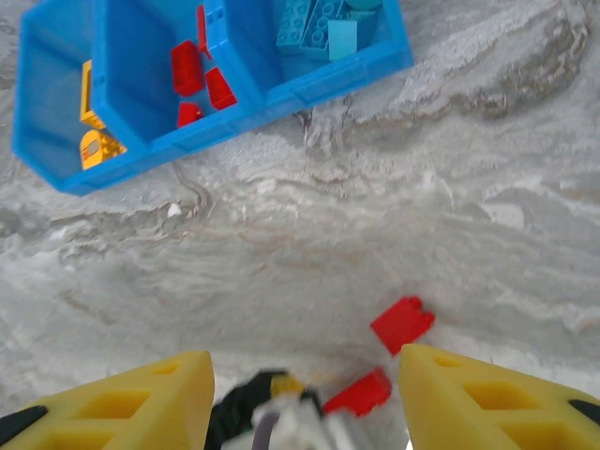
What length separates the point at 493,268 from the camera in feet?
0.98

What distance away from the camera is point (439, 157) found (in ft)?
1.09

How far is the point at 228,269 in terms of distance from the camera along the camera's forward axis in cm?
40.7

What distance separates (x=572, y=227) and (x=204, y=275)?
1.158ft

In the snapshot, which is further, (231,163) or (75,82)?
(75,82)

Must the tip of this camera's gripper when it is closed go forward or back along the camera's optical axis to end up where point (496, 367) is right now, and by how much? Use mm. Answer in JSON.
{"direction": "back", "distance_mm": 18}

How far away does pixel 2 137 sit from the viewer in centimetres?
66.7

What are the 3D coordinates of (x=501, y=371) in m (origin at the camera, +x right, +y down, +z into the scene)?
(0.040, 0.029, 0.073)

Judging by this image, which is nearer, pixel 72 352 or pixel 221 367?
pixel 221 367

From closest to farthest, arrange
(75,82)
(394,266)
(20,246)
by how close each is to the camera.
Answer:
(394,266) < (75,82) < (20,246)

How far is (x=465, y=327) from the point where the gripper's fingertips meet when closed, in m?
0.25

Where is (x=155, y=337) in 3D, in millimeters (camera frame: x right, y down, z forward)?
(-174, 134, 433)

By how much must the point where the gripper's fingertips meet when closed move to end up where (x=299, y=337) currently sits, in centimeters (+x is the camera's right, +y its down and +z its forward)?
(-0.3, 7.4, 26.4)

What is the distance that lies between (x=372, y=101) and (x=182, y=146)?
21.4 centimetres

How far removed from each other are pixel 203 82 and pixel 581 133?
15.90 inches

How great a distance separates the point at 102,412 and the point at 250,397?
0.592ft

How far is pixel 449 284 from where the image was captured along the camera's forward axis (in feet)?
1.02

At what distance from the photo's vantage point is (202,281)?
0.42m

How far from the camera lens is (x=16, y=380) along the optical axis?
52.5cm

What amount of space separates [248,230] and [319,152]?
0.374 feet

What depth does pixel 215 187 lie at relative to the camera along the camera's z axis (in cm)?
43.6

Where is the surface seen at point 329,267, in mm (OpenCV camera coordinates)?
(27, 41, 358)

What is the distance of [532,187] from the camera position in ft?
0.97

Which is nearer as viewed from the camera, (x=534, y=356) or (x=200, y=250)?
(x=534, y=356)

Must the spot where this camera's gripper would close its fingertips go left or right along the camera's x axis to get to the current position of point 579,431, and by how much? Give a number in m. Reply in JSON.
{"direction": "right", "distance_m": 0.041}

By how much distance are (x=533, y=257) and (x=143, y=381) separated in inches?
11.98

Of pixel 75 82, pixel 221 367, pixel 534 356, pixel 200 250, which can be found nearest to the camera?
pixel 534 356
